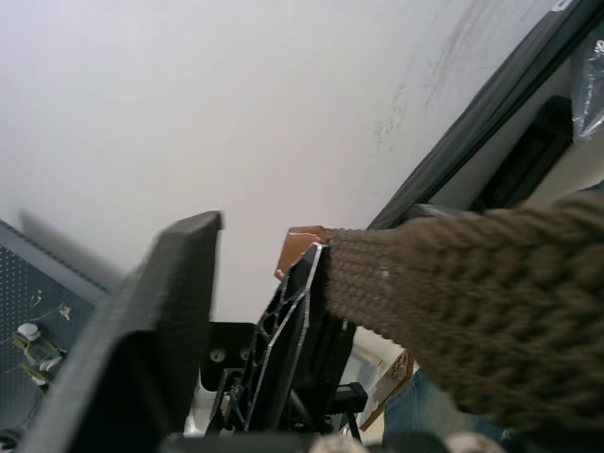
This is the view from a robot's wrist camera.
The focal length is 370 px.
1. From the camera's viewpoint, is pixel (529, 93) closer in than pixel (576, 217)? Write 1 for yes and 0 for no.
0
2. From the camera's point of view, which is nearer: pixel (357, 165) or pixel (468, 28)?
pixel (468, 28)
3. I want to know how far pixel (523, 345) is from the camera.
~0.073 m
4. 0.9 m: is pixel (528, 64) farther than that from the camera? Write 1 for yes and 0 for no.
0
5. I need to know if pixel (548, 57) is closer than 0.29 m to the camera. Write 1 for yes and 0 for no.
0
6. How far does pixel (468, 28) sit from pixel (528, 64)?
~0.132 m
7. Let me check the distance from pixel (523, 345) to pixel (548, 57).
~0.558 m
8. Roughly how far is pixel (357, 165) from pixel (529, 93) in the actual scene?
~0.313 m
